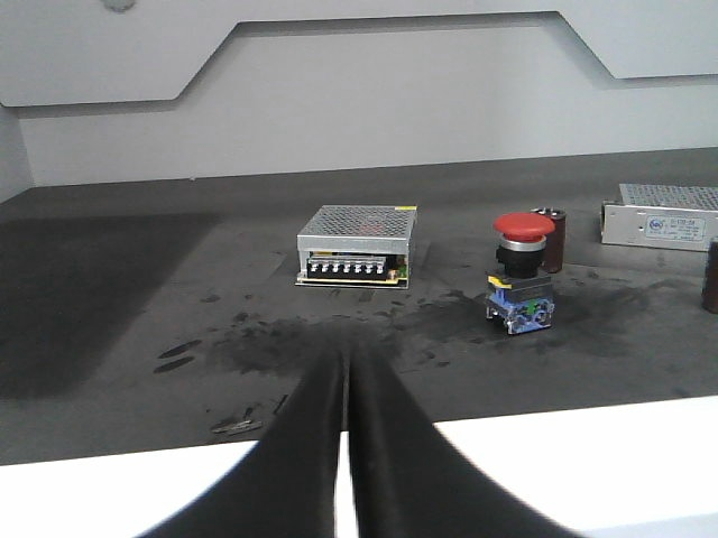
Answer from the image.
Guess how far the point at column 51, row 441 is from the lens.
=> Around 29.4 cm.
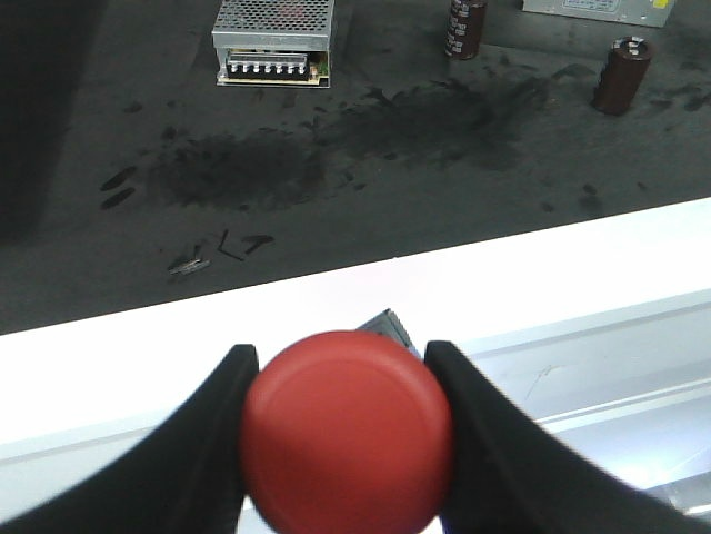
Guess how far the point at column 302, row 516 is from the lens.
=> Around 9.0 cm.
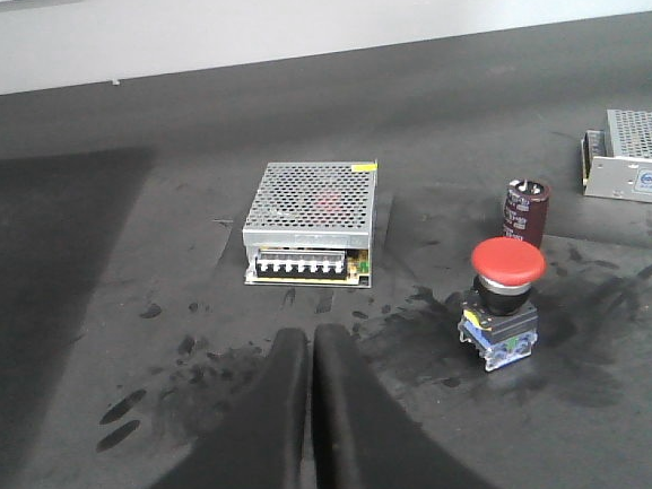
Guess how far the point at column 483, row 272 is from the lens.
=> Around 31.7 cm.
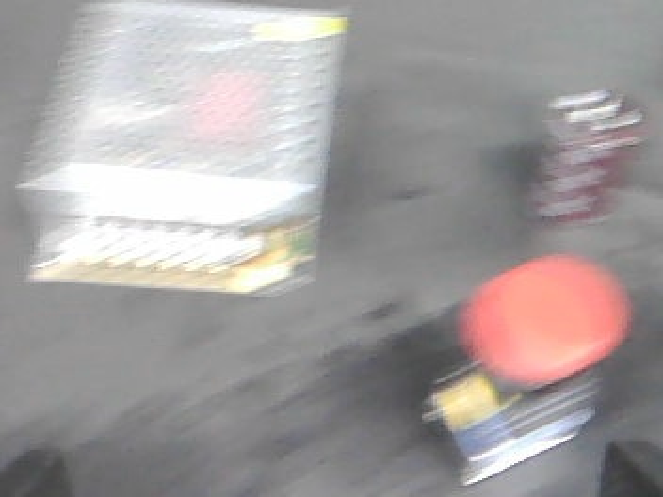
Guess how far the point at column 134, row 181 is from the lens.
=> Around 35.3 cm.
